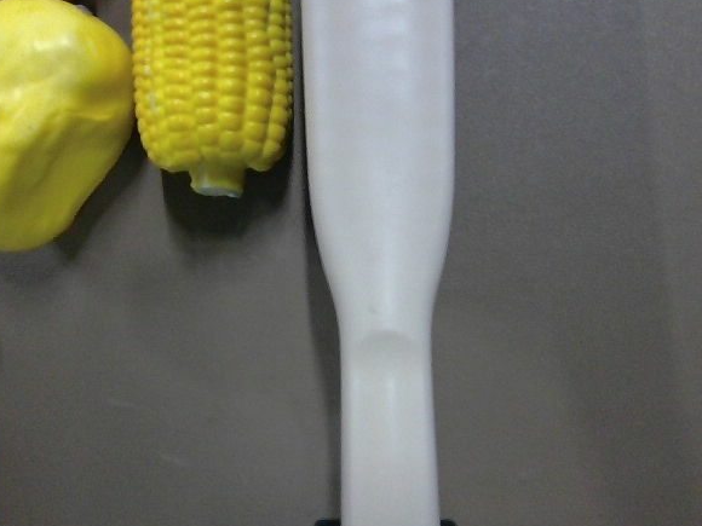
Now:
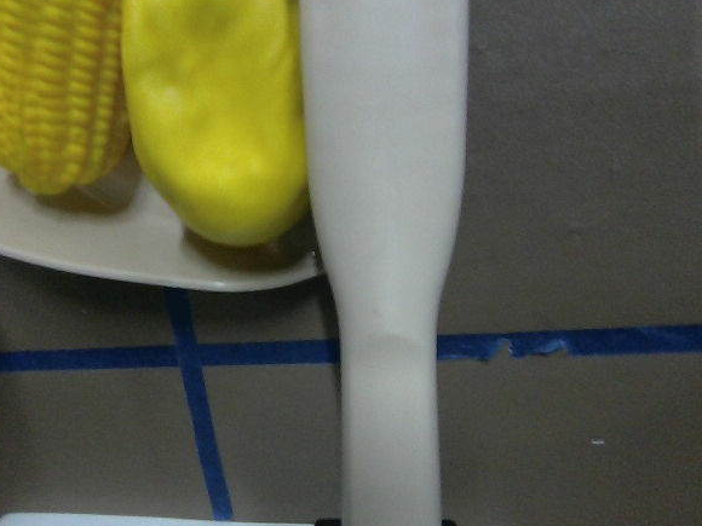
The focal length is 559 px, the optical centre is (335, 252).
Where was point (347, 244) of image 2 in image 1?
moved
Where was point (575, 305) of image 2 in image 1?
out of view
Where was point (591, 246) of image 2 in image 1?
hidden
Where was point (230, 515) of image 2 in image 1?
out of view
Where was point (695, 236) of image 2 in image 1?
out of view
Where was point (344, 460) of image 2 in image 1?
moved
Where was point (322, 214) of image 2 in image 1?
moved
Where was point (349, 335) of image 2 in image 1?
moved
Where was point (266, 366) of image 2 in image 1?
out of view
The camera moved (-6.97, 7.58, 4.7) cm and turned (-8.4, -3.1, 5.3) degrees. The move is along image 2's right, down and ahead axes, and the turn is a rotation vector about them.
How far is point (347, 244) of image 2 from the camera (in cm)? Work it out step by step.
Match in image 1: it moved, so can't triangulate
Depth by eye ≈ 11.8 cm
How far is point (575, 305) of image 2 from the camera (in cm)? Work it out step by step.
Match in image 1: out of view, so can't triangulate
Depth by eye ≈ 19.3 cm
